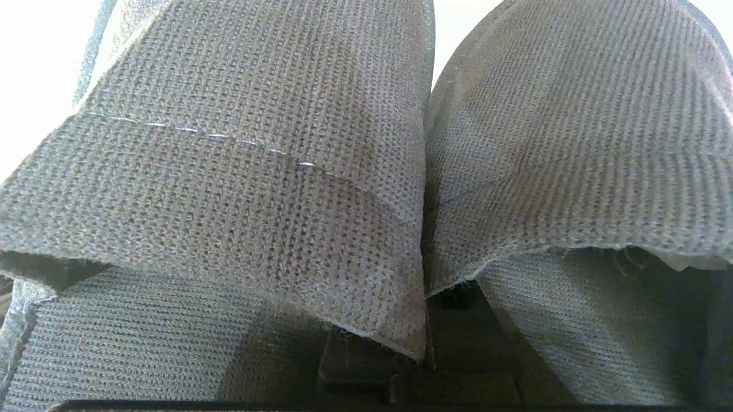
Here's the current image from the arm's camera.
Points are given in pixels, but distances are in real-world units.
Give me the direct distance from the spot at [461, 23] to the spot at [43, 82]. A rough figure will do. 0.44m
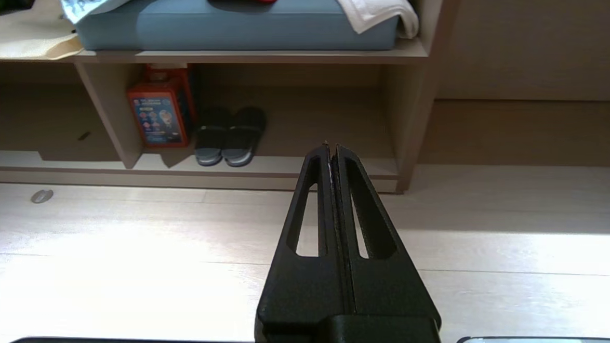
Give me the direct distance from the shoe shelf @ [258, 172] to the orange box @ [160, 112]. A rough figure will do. 0.34m
